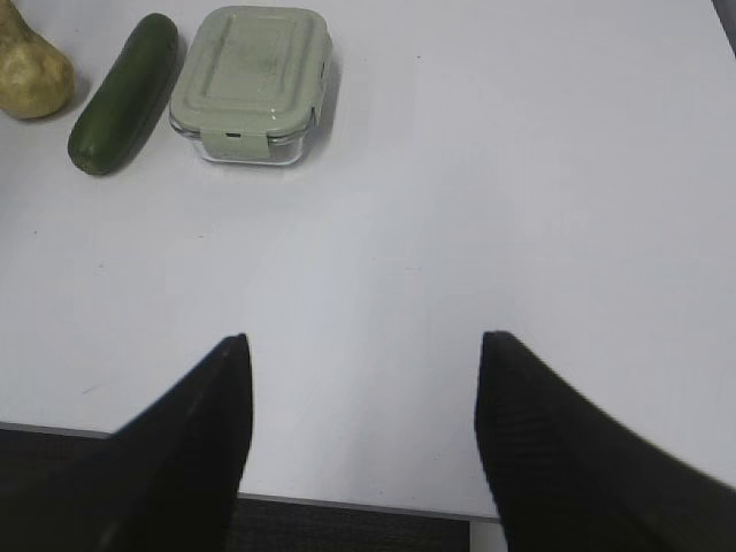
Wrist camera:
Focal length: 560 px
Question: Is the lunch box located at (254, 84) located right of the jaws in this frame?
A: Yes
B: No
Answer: B

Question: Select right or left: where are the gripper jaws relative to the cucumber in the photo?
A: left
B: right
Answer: B

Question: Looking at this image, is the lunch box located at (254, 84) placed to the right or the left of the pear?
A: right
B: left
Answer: A

